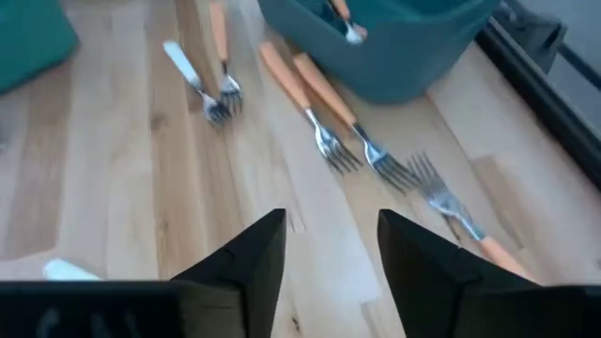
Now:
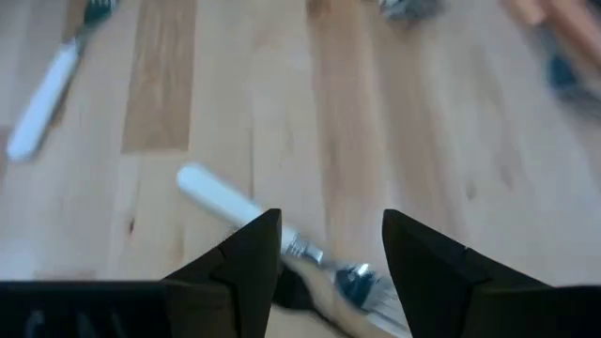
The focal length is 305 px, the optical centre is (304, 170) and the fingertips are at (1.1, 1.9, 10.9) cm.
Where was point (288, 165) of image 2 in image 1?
[132, 247]
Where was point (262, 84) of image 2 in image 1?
[115, 188]
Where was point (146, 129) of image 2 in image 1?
[22, 239]
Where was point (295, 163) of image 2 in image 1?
[137, 245]
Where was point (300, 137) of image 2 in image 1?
[142, 224]
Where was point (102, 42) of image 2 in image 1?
out of view
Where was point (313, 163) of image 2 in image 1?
[150, 243]
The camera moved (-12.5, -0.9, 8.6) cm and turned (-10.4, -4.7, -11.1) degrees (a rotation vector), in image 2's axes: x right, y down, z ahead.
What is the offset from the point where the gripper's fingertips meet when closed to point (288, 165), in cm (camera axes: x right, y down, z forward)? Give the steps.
Match in image 1: (132, 247)
Lens distortion: small
With the camera's turn undone = (132, 247) rotated by (10.4, 4.7, 11.1) degrees = (161, 159)
Disparity in x = 161 − 288 = -127 px
Pixels from centre = 161 − 304 = -143 px
Depth = (focal length × move right − pixels from centre × move ahead) ÷ disparity = (305 × (-12.5) − (-143) × 8.6) ÷ (-127) = (-3812.5 − (-1229.8)) ÷ (-127) = -2582.7 ÷ (-127) = 20.3 cm
Right of the camera = (x − centre x) × depth ÷ focal length = (288 − 304) × 20.3 ÷ 305 = -1.1 cm
Down from the camera = (y − centre y) × depth ÷ focal length = (165 − 170) × 20.3 ÷ 305 = -0.3 cm
Offset = (right, down, depth) − fingertips = (-1.1, -0.3, 20.3) − (1.1, 1.9, 10.9) = (-2.2, -2.2, 9.4) cm
Between the fingers? no
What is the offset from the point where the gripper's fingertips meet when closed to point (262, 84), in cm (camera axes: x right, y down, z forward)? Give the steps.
Match in image 1: (115, 188)
Lens distortion: small
With the camera's turn undone = (115, 188) rotated by (10.4, 4.7, 11.1) degrees = (151, 100)
Disparity in x = 151 − 262 = -111 px
Pixels from centre = 151 − 304 = -153 px
Depth = (focal length × move right − pixels from centre × move ahead) ÷ disparity = (305 × (-12.5) − (-153) × 8.6) ÷ (-111) = (-3812.5 − (-1315.8)) ÷ (-111) = -2496.7 ÷ (-111) = 22.5 cm
Right of the camera = (x − centre x) × depth ÷ focal length = (262 − 304) × 22.5 ÷ 305 = -3.1 cm
Down from the camera = (y − centre y) × depth ÷ focal length = (84 − 170) × 22.5 ÷ 305 = -6.3 cm
Offset = (right, down, depth) − fingertips = (-3.1, -6.3, 22.5) − (1.1, 1.9, 10.9) = (-4.2, -8.2, 11.6) cm
Between the fingers? no
